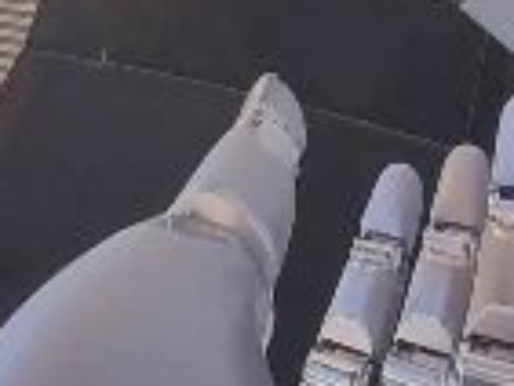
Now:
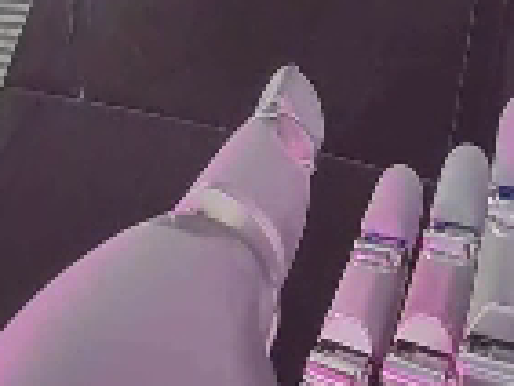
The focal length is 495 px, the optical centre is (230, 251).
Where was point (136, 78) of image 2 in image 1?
[160, 39]
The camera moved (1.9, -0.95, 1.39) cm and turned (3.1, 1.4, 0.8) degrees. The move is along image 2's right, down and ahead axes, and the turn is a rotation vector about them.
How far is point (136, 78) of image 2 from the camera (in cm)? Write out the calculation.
Same point in image 1: (160, 39)
Lens distortion: too large to triangulate
Depth by eye ≈ 95.4 cm
